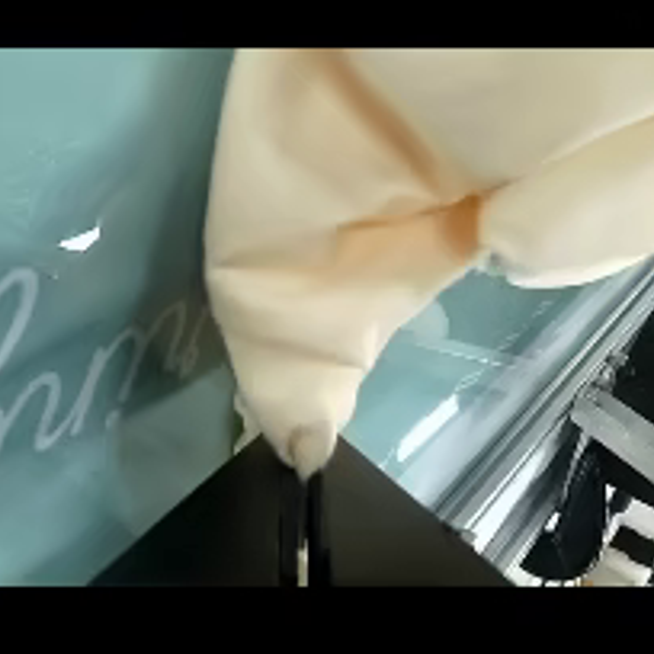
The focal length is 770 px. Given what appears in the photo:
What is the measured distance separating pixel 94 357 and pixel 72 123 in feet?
0.14

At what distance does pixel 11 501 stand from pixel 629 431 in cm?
36.1

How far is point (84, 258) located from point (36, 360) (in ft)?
0.06

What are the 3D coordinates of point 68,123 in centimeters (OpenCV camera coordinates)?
(-3.7, -3.0, 11.1)

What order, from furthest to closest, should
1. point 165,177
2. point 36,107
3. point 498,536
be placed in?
1. point 498,536
2. point 165,177
3. point 36,107

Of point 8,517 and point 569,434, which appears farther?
point 569,434

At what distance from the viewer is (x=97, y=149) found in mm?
117

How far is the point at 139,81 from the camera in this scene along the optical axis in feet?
0.39

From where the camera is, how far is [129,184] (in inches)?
4.93

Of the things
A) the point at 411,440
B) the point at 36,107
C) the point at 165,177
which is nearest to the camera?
the point at 36,107

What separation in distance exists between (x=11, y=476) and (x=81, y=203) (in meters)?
0.05

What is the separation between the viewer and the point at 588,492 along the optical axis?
53.3 centimetres

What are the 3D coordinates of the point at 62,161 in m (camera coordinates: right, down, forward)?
(-0.039, -0.024, 0.113)

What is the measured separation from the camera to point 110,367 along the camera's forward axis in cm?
14.1

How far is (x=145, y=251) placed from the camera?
13.5 centimetres

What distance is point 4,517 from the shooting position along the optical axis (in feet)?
0.45

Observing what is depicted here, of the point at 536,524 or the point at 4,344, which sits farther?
the point at 536,524

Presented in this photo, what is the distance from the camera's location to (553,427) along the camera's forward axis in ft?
1.45

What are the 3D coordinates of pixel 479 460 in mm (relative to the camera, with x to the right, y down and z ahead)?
(76, 66, 386)

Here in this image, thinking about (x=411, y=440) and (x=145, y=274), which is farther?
(x=411, y=440)

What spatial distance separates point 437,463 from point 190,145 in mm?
228

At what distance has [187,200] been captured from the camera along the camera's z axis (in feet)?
0.45
